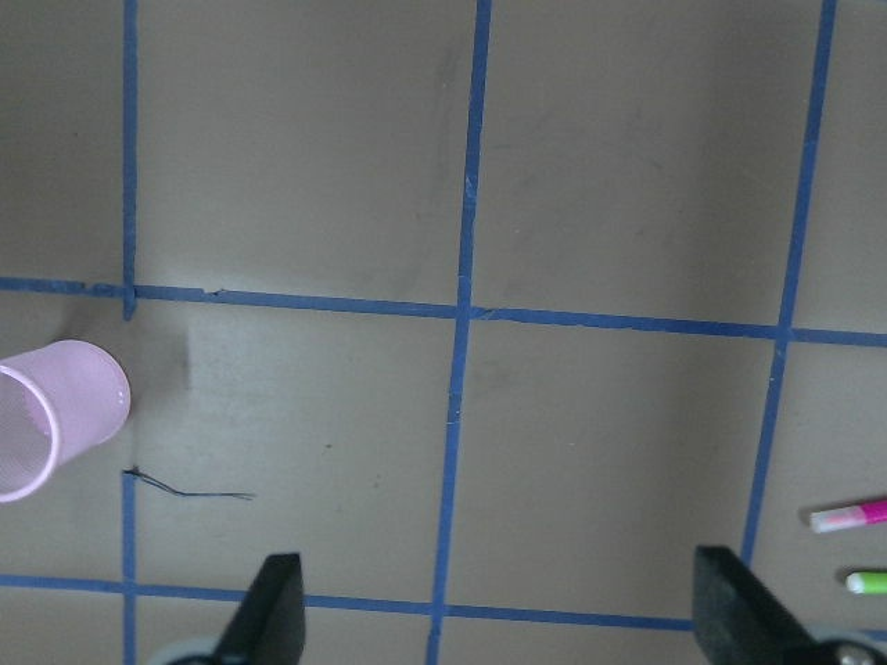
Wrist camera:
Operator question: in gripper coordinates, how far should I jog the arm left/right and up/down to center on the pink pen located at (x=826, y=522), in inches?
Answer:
right by 11; down by 5
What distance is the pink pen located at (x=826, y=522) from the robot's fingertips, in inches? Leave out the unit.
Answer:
18
